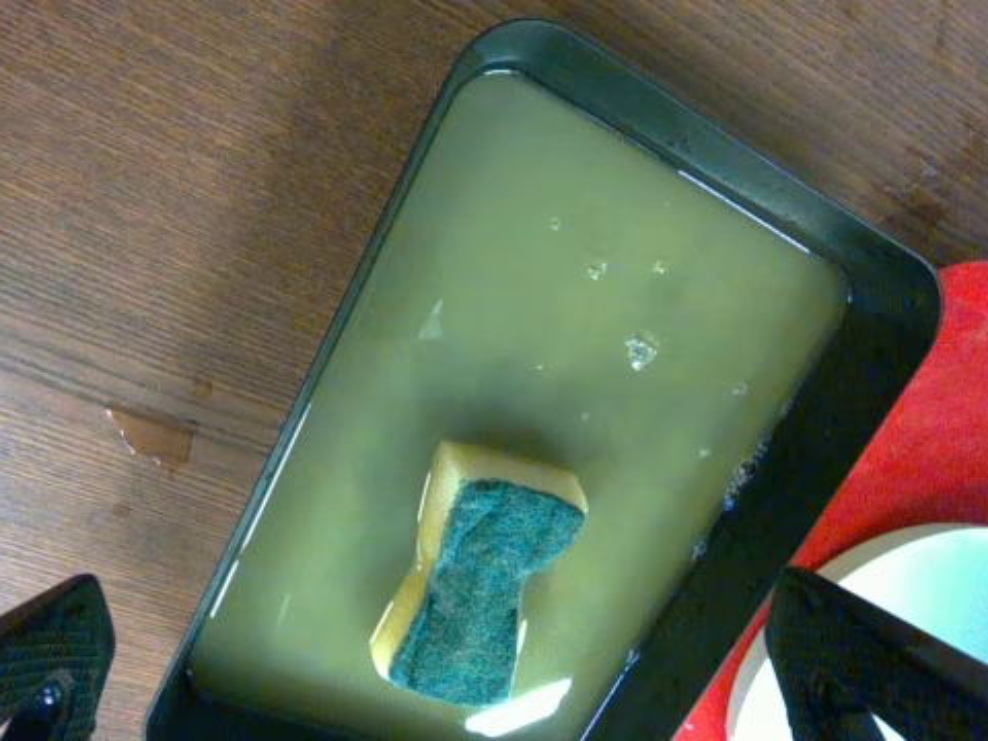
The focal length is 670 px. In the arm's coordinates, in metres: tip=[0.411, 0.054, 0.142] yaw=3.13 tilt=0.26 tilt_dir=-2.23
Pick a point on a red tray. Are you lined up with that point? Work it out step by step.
Red tray: pixel (984, 451)
Going straight down, the gripper lands at: (377, 362)
Offset right in the image ≈ 0.270 m
Offset up in the image ≈ -0.050 m
Image right, in the arm's axes = (cos(yaw), sin(yaw)) = (cos(3.13), sin(3.13)) = (-1.000, 0.012)
Image up, in the arm's axes = (-sin(yaw), cos(yaw)) = (-0.012, -1.000)
Move = offset right × image right + offset up × image up = 0.270 × (-1.000, 0.012) + (-0.050) × (-0.012, -1.000) = (-0.269, 0.053) m
Target = tip + move = (0.411, 0.054) + (-0.269, 0.053) = (0.142, 0.107) m
Distance to move = √((-0.269)² + 0.053²) = 0.274 m
Lined up (within 0.02 m)? 0.274 ≥ 0.02, so no
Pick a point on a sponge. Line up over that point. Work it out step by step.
Sponge: pixel (505, 505)
Going straight down, the gripper lands at: (377, 362)
Offset right in the image ≈ 0.042 m
Offset up in the image ≈ -0.047 m
Image right, in the arm's axes = (cos(yaw), sin(yaw)) = (cos(3.13), sin(3.13)) = (-1.000, 0.012)
Image up, in the arm's axes = (-sin(yaw), cos(yaw)) = (-0.012, -1.000)
Move = offset right × image right + offset up × image up = 0.042 × (-1.000, 0.012) + (-0.047) × (-0.012, -1.000) = (-0.041, 0.048) m
Target = tip + move = (0.411, 0.054) + (-0.041, 0.048) = (0.370, 0.102) m
Distance to move = √((-0.041)² + 0.048²) = 0.063 m
Lined up before moving (within 0.02 m)? 0.063 ≥ 0.02, so no
